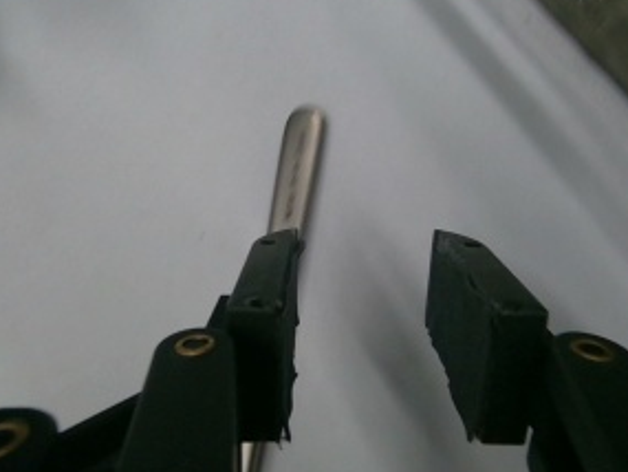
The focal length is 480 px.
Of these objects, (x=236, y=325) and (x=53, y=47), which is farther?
(x=53, y=47)

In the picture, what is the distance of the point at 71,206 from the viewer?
0.534 ft

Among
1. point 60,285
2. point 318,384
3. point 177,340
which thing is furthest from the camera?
point 60,285

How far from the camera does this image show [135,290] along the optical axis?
0.15 metres

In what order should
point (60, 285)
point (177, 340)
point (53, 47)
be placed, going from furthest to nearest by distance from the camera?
1. point (53, 47)
2. point (60, 285)
3. point (177, 340)

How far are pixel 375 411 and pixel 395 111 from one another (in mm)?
90

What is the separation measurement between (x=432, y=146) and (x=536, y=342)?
0.09 m

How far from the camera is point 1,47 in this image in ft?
0.60

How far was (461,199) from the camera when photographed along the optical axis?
0.14 meters

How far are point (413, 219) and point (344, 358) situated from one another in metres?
0.04

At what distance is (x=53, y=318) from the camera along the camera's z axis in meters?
0.15

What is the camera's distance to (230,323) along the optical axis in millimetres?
72

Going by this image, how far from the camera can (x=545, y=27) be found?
0.490 feet

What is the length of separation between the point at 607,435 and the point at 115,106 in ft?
0.56

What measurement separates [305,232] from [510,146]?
67 mm

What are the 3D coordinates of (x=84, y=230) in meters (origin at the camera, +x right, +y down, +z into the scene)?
(-0.076, -0.002, 0.160)

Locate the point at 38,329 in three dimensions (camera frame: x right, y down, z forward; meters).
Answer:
(-0.089, 0.030, 0.154)

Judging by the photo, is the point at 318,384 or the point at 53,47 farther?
the point at 53,47

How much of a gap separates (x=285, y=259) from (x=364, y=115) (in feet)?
0.27

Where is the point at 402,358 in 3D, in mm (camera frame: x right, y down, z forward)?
(25, 34, 134)

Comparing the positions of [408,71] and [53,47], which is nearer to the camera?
[408,71]

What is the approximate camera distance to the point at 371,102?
15.3cm

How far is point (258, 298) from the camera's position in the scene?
0.07 meters
